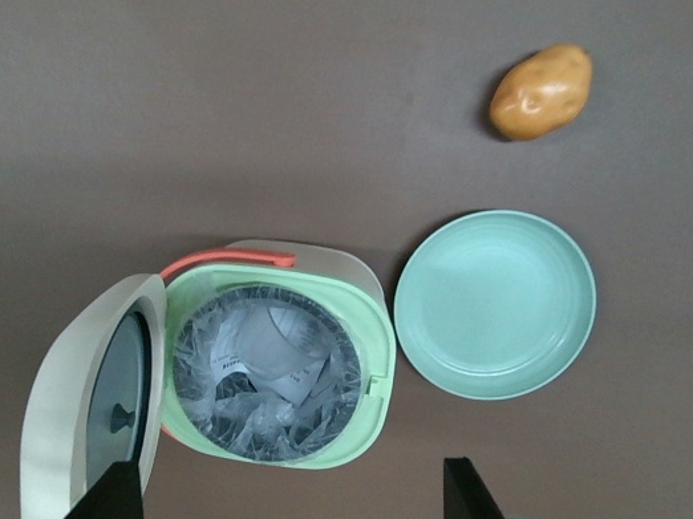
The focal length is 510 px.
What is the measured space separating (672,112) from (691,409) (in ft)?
1.025

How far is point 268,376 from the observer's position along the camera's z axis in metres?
0.364

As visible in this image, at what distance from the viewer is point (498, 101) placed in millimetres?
460

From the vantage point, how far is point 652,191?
50.7 cm

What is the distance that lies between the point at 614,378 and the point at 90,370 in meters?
0.519

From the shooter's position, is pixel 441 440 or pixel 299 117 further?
pixel 441 440

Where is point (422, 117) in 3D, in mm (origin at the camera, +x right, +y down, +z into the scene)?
(73, -136, 500)

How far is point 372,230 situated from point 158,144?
9.17 inches

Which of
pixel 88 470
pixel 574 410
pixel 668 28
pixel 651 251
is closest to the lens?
pixel 88 470

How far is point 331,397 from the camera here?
366 millimetres

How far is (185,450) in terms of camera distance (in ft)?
1.914

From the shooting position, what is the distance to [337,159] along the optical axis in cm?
51.1

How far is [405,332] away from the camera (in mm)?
529

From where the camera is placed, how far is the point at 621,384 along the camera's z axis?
1.798ft

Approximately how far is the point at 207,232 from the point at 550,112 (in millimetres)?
344

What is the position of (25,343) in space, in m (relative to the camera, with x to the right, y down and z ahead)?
(-0.365, 0.095, 0.564)
